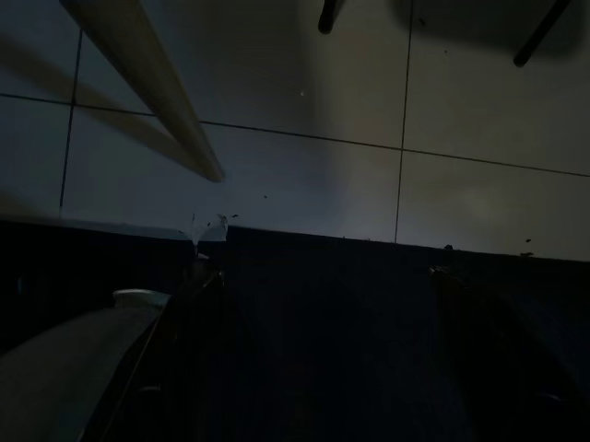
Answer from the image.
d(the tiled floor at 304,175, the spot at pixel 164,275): 30 centimeters
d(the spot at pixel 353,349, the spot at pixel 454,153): 43 centimeters
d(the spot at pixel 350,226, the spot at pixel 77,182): 48 centimeters
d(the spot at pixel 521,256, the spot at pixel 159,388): 85 centimeters
